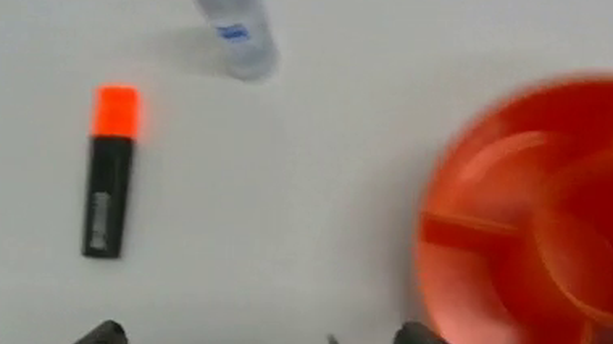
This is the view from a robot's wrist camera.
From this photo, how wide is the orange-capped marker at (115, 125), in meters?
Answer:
about 0.024 meters
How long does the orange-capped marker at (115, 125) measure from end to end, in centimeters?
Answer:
about 10.5 centimeters
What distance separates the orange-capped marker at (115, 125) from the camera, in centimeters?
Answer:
about 38.0 centimeters
